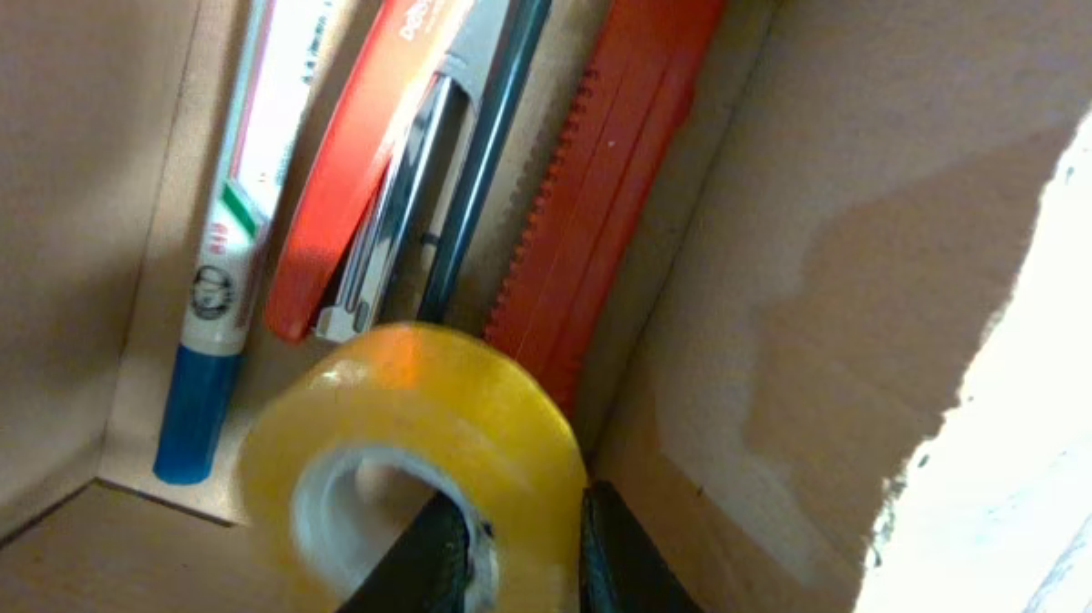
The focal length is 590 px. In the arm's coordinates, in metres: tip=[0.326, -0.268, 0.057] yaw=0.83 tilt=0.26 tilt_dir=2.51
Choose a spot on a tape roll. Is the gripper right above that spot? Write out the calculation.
Tape roll: at (419, 415)
Spot straight below the gripper: (508, 519)
Offset right in the image ≈ -0.013 m
Offset up in the image ≈ 0.019 m
Image right, in the arm's axes = (cos(yaw), sin(yaw)) = (cos(0.83), sin(0.83)) = (0.675, 0.738)
Image up, in the arm's axes = (-sin(yaw), cos(yaw)) = (-0.738, 0.675)
Move = offset right * image right + offset up * image up = -0.013 * (0.675, 0.738) + 0.019 * (-0.738, 0.675) = (-0.023, 0.003) m
New position = tip + move = (0.326, -0.268) + (-0.023, 0.003) = (0.303, -0.265) m
Distance to move = sqrt((-0.023)^2 + 0.003^2) = 0.023 m
Lined up (within 0.02 m)? 0.023 >= 0.02, so no
